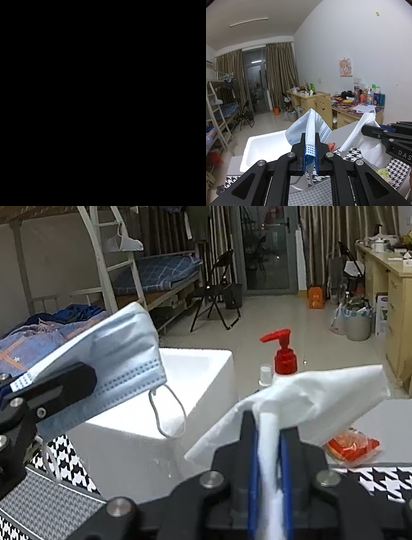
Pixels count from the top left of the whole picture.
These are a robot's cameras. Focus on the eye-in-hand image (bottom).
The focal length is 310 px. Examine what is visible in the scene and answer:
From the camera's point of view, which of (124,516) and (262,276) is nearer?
(124,516)

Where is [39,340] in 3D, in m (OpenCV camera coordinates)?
(-0.865, -0.142, 1.383)

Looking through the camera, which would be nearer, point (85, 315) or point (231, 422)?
point (231, 422)

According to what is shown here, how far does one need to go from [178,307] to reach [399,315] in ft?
7.955

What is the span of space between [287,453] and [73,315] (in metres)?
2.069

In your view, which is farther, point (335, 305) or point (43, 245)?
point (335, 305)

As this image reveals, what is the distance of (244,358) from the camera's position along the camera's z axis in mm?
2399

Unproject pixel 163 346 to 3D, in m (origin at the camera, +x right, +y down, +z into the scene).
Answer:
(-0.411, -0.249, 2.897)

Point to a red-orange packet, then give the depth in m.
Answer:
[352,445], 0.382 m

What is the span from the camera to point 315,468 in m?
0.087

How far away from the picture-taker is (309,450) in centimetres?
9.5

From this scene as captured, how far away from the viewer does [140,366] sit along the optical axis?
0.165 meters

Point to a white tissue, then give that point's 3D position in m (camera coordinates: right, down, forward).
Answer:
[317, 396], at (0.045, 0.010, 0.119)

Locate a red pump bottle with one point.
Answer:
(285,353)

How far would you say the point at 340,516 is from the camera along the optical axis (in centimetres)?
6.6

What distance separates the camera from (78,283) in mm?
2943

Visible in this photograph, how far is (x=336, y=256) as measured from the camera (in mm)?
3113

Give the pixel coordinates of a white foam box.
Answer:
[198,381]

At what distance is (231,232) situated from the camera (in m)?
3.650

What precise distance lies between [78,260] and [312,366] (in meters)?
2.563

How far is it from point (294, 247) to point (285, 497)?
3.952 m
